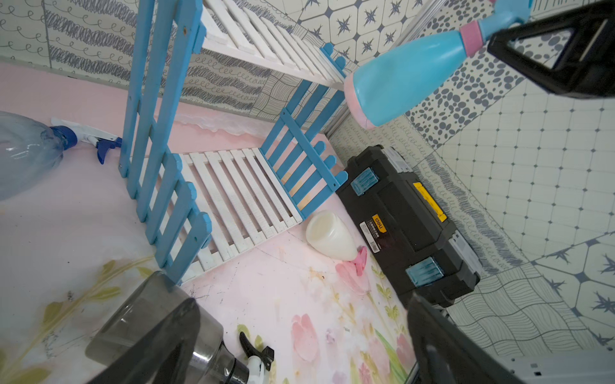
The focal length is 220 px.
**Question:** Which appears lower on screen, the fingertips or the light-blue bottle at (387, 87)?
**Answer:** The fingertips.

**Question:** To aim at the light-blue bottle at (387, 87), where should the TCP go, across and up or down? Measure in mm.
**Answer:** 106 mm right / 70 mm up.

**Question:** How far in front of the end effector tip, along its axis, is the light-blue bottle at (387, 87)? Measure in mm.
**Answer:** 231 mm.

